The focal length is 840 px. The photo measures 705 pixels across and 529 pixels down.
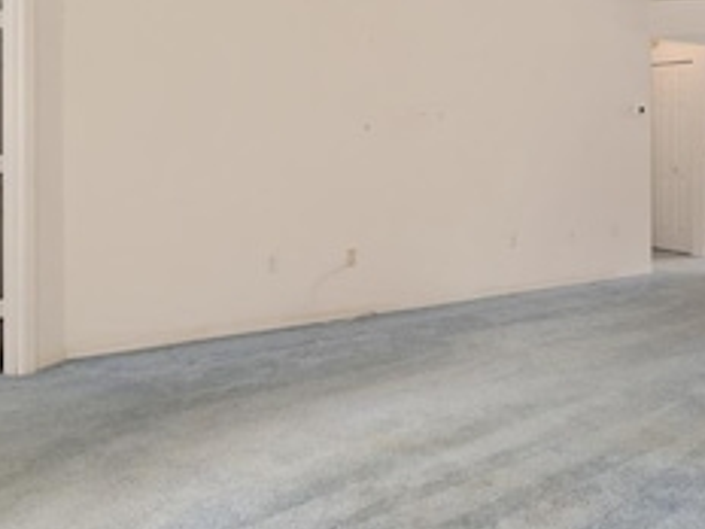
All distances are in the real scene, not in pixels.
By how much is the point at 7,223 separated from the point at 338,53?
2.16 metres

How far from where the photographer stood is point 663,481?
9.72 feet

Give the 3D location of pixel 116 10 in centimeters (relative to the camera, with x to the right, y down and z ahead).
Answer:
(-128, -146, 495)

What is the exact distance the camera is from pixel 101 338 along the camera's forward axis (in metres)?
5.15

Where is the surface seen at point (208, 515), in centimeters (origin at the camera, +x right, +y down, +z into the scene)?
(-43, 79, 302)

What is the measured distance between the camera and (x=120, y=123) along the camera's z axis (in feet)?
16.6

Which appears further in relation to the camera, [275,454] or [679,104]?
[679,104]

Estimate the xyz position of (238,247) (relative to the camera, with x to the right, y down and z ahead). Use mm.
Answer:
(-643, -137, 5442)

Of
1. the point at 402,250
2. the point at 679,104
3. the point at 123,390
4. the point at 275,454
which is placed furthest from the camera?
the point at 679,104

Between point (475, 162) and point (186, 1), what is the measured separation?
7.65ft

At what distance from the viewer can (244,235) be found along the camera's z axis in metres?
5.45

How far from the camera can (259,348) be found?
16.8ft

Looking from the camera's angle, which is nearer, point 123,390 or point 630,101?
point 123,390

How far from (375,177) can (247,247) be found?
3.24ft

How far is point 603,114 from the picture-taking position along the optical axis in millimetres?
6728

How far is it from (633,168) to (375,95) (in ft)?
8.63

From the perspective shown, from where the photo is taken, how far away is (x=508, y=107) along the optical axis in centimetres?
629

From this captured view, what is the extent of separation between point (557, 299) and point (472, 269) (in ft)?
2.21

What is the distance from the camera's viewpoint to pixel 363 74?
5678 millimetres

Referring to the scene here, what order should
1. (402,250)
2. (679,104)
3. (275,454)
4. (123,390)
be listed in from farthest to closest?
1. (679,104)
2. (402,250)
3. (123,390)
4. (275,454)

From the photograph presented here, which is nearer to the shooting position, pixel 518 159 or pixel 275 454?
pixel 275 454

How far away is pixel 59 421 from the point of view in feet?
13.3

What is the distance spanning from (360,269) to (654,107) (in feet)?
14.5
